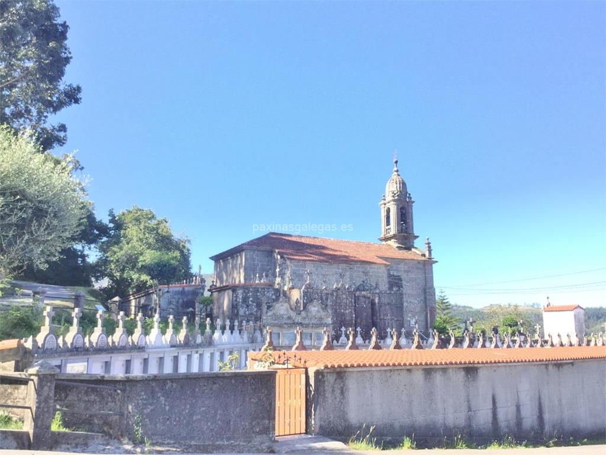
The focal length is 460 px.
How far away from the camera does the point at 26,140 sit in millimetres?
16953

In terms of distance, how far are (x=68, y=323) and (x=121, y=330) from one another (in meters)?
2.97

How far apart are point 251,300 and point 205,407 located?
19784 millimetres

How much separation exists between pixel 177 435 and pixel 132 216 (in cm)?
3574

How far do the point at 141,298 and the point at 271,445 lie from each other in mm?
22838

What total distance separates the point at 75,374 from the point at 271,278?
84.8 ft

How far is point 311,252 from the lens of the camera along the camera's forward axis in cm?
3459

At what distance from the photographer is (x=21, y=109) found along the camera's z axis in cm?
2481

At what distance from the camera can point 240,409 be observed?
304 inches

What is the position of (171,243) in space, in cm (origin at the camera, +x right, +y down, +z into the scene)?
(-1128, 135, 3922)

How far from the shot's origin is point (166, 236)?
38844mm

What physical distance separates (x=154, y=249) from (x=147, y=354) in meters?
22.2

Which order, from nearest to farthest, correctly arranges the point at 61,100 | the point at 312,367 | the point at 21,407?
the point at 21,407, the point at 312,367, the point at 61,100

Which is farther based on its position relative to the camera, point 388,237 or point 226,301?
point 388,237

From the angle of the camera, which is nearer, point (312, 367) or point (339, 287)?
point (312, 367)

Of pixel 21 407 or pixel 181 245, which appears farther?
pixel 181 245

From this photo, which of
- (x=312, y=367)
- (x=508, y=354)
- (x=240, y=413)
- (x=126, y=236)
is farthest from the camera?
(x=126, y=236)

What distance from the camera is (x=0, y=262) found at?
48.1ft

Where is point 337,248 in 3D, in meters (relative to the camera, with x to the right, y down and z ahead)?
(2.85, 1.73, 37.47)

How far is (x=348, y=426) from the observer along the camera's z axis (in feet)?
31.2

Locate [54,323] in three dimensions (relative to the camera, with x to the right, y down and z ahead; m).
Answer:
(-7.69, 2.96, 14.12)

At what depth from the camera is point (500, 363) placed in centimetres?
1244

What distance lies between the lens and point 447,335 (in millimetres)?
34688
